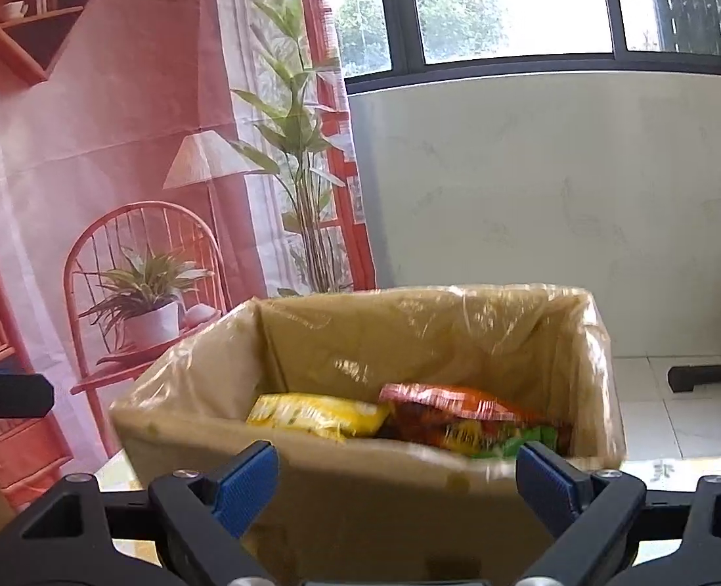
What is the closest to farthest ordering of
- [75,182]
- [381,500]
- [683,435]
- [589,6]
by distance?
[381,500] < [75,182] < [683,435] < [589,6]

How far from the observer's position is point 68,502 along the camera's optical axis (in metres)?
0.076

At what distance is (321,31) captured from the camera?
1286 mm

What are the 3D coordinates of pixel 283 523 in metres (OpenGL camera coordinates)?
(-0.044, -0.127, -0.251)

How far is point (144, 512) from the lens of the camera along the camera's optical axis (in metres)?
0.083

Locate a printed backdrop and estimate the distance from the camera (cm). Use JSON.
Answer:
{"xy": [70, 156], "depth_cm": 89.2}

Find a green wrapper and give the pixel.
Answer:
[520,441]

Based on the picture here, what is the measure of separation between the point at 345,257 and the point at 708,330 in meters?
1.255

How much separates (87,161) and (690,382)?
1.762 metres

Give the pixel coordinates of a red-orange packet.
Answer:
(451, 408)

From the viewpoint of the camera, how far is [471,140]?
4.872 ft

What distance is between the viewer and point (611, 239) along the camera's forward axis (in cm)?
142.7

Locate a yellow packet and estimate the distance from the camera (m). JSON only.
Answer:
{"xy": [320, 415], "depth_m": 0.337}

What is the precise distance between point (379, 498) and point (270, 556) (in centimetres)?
10.7

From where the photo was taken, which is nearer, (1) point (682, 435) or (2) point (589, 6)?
(1) point (682, 435)

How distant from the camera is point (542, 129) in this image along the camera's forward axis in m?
1.392

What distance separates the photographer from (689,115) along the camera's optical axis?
1199mm

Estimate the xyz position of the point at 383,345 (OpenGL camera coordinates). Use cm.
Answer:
(1.9, -4.3, -40.7)

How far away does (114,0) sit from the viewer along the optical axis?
34.65 inches

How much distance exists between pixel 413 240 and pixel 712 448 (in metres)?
1.147

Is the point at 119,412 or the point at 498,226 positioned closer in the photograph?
the point at 119,412
